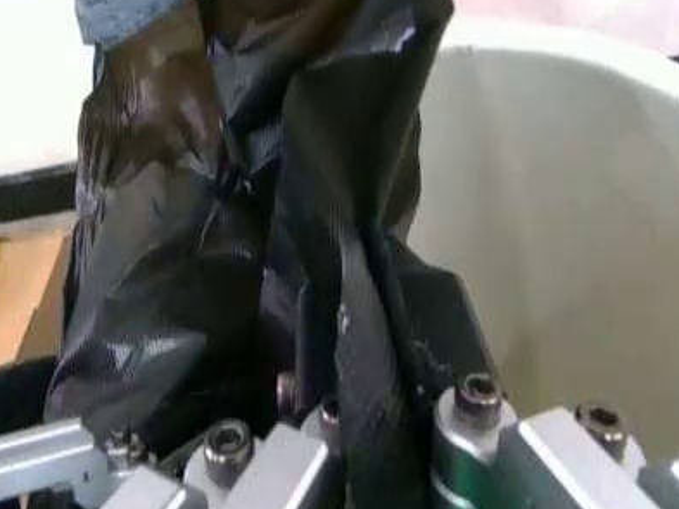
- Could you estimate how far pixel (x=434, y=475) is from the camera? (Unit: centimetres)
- 9.5 cm.
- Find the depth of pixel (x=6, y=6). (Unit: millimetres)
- 495 mm.
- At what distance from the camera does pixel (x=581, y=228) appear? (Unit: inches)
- 9.5 in.
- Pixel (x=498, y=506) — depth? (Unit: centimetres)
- 8.9 cm.
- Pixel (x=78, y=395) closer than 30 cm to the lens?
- Yes.
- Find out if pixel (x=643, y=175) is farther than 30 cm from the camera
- No.
